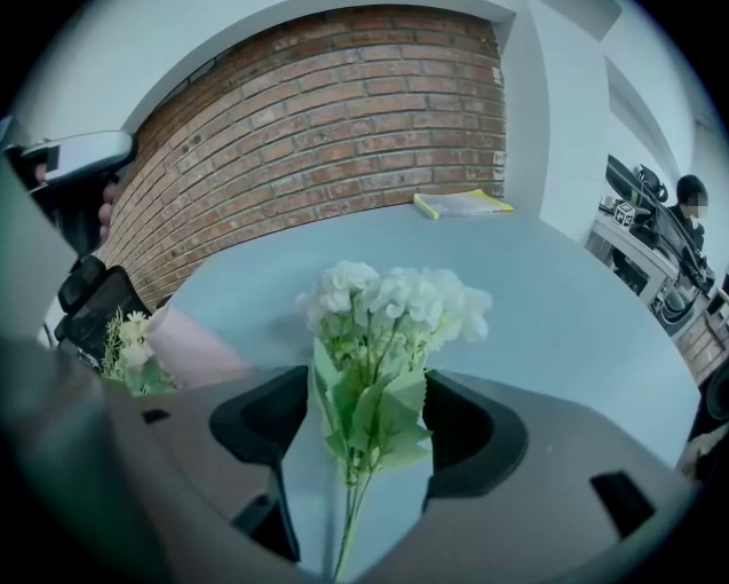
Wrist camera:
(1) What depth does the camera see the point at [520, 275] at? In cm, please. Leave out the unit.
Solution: 22
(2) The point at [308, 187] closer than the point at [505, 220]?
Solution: no
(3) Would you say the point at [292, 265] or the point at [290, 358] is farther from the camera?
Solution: point at [292, 265]
